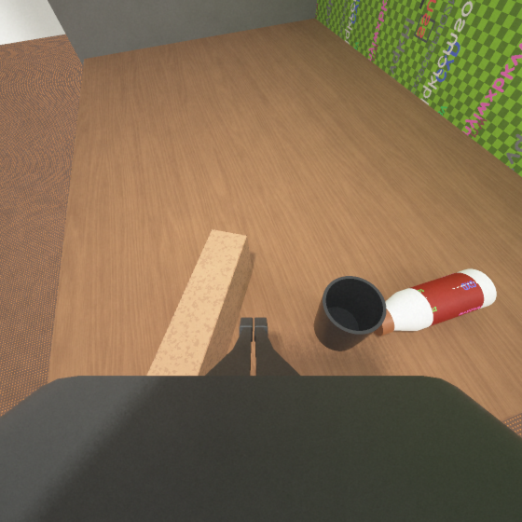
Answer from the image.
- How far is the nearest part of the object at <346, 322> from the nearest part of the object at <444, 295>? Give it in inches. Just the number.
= 0.2
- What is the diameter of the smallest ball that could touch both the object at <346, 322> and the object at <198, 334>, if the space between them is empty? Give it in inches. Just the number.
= 3.3
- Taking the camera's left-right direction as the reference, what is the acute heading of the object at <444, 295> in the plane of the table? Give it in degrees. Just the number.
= 17
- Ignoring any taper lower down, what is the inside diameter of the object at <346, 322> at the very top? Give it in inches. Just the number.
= 1.9
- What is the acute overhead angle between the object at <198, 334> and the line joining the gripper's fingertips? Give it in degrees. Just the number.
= 75
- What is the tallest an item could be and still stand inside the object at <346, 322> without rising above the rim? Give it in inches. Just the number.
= 2.7
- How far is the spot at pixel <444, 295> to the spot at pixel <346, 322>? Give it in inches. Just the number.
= 3.9
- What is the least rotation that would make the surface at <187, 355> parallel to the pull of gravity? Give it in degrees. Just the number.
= 90
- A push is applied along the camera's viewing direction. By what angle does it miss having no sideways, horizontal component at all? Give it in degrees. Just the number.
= 32
